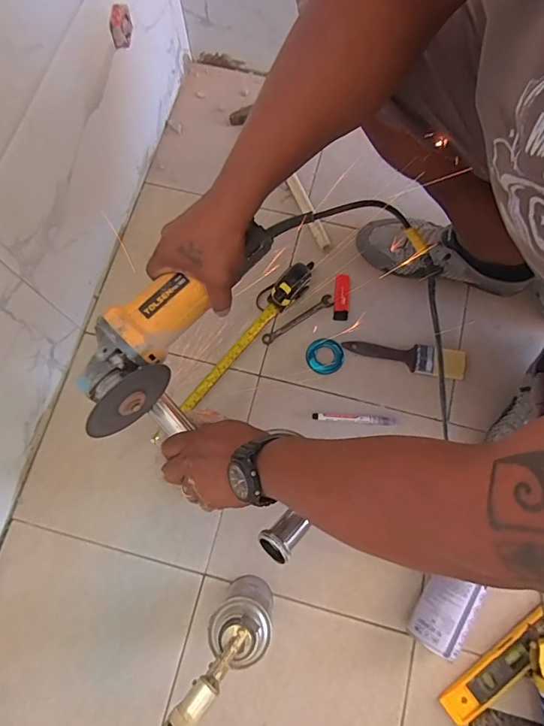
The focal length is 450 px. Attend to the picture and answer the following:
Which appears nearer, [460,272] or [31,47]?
[31,47]

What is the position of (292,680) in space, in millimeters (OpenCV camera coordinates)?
(28, 427, 608)

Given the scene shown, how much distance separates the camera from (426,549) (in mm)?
259

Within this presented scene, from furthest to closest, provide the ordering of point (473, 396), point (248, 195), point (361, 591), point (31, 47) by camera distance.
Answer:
point (473, 396) > point (361, 591) > point (31, 47) > point (248, 195)

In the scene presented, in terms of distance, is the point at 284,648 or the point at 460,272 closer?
the point at 284,648

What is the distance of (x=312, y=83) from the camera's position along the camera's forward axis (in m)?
0.37

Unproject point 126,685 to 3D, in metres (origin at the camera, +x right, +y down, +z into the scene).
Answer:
(-0.192, 0.427, 0.598)

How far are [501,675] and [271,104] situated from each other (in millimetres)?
727

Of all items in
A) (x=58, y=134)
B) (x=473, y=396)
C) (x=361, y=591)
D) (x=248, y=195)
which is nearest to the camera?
(x=248, y=195)

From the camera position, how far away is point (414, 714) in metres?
0.59

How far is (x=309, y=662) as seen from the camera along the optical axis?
61.6 cm

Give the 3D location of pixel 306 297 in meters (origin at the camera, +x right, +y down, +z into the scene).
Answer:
(0.059, -0.109, 0.759)

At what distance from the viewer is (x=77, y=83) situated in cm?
59.3

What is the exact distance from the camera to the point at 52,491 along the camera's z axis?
67.4 centimetres

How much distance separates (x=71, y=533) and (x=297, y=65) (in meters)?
0.66

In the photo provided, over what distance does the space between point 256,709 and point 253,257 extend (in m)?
0.58

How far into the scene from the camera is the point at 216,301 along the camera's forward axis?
0.48 metres

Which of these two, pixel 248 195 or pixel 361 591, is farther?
pixel 361 591

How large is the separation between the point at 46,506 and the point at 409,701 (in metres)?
0.57

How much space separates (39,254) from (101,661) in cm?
55.1

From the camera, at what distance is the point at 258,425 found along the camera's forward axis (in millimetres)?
703

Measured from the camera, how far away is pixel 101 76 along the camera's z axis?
0.64 meters

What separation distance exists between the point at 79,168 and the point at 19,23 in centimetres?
18.2
